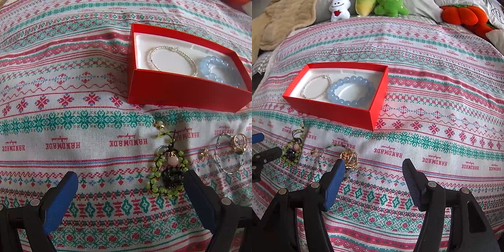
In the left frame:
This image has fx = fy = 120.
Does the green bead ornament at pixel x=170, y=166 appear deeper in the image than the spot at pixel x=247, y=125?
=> no
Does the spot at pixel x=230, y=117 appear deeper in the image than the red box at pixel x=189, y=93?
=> yes
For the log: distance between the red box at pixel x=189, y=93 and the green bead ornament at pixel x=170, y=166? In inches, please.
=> 3.3
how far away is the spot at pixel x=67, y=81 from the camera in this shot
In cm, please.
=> 15.5
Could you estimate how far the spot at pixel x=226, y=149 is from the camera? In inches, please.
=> 6.3
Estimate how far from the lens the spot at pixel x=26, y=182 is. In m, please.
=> 0.123
